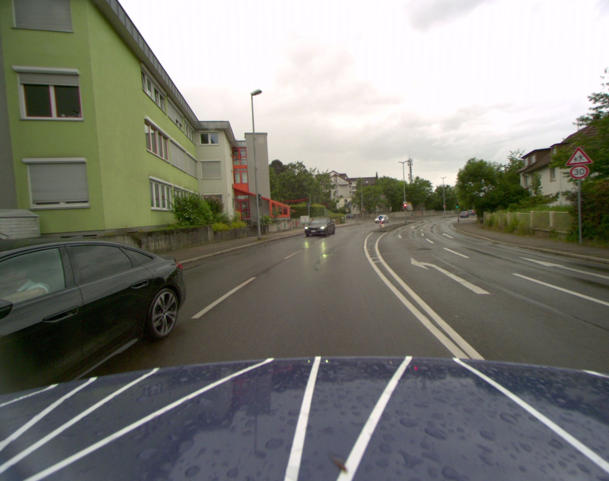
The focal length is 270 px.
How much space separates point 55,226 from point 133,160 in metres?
4.44

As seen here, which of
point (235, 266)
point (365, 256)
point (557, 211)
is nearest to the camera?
point (235, 266)

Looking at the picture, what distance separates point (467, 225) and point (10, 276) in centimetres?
3796

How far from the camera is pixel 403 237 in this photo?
2015 cm

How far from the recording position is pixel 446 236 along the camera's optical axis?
20614mm

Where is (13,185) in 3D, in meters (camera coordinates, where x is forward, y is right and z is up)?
(9.98, -10.24, 1.98)

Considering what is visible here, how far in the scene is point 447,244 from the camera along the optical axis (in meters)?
15.4

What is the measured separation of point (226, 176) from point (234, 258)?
16397mm

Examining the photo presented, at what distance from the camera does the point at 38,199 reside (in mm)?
10232

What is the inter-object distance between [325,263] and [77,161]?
32.3 ft

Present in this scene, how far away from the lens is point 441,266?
8684 millimetres

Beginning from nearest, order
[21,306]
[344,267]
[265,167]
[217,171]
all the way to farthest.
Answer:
[21,306]
[344,267]
[217,171]
[265,167]

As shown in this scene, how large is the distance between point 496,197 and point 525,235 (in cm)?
1813

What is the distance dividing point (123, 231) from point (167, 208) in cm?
568

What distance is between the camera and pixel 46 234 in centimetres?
1033

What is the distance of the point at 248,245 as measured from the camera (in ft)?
53.4

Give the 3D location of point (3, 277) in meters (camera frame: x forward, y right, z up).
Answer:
(2.23, -2.31, -0.28)

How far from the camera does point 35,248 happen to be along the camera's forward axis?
9.78m

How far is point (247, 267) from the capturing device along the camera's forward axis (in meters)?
9.81

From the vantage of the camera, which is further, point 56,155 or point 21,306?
point 56,155

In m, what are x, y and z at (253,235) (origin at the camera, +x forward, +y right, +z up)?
(23.49, -4.33, 0.50)

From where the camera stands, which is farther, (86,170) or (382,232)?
(382,232)

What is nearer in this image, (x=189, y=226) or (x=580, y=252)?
(x=580, y=252)
